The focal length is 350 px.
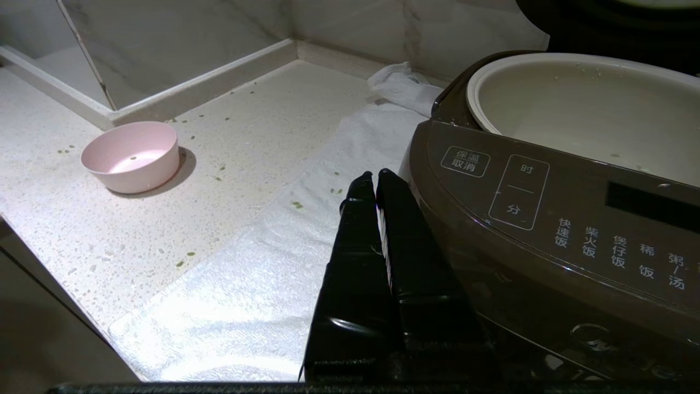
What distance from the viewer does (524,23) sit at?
51.5 centimetres

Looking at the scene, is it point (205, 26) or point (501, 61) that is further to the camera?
point (205, 26)

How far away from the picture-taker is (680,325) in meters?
0.129

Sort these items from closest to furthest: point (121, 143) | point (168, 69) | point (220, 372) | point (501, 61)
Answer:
point (220, 372), point (501, 61), point (121, 143), point (168, 69)

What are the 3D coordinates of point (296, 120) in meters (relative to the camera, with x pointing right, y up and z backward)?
(-0.095, 0.135, -0.604)

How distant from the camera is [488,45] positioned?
1.847 feet

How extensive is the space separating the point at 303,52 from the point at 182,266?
22.21 inches

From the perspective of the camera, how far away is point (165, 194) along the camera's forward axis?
472 mm

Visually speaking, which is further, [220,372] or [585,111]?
[585,111]

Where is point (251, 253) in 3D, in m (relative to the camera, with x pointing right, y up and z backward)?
(-0.112, -0.061, -0.393)

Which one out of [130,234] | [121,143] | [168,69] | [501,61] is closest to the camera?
[501,61]

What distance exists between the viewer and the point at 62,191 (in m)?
0.477

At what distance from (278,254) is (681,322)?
0.331 metres

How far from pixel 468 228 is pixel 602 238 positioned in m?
0.056

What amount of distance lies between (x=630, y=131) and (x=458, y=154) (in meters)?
0.277

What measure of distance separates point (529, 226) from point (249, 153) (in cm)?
45.3

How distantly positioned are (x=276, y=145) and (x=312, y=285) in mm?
268

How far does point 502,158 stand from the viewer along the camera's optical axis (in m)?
0.187

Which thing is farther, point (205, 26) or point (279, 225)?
point (205, 26)

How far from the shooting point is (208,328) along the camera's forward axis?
33.5 centimetres

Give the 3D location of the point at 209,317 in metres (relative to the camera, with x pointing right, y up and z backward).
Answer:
(-0.139, -0.116, -0.343)

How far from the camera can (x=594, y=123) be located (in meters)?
0.368

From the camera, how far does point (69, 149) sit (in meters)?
0.548
